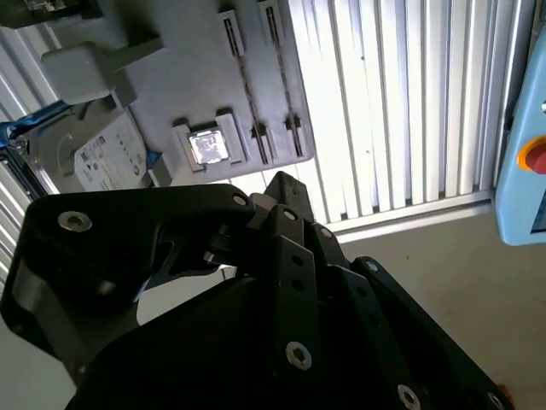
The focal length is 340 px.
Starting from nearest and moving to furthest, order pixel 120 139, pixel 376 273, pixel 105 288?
pixel 105 288 < pixel 376 273 < pixel 120 139

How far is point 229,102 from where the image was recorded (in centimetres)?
33.4

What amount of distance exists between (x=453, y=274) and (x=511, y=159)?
204 mm

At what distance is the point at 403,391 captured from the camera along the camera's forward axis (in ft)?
0.21

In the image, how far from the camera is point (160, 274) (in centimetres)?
9.3

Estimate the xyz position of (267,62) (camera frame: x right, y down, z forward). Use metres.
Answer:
(-0.004, -0.132, 0.314)

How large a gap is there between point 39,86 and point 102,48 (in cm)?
8.2

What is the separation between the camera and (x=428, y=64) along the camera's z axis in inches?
12.78

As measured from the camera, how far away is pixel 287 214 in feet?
0.39

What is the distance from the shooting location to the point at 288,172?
1.264 ft

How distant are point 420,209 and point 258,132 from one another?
0.23 metres

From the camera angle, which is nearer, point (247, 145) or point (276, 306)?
point (276, 306)

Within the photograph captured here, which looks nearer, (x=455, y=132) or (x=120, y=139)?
(x=120, y=139)

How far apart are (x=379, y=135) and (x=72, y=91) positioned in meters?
0.29

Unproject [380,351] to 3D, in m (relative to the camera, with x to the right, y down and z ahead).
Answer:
(0.023, 0.032, 0.072)

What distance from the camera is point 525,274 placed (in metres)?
0.48

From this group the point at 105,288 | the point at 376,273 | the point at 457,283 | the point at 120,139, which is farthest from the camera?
the point at 457,283

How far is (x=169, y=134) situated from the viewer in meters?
0.35

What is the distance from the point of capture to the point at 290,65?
1.040ft

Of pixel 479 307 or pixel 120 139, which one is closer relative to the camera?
pixel 120 139

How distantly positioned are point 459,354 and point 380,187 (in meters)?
0.33

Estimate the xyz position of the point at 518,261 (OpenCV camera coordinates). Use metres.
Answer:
(0.344, 0.080, 0.467)
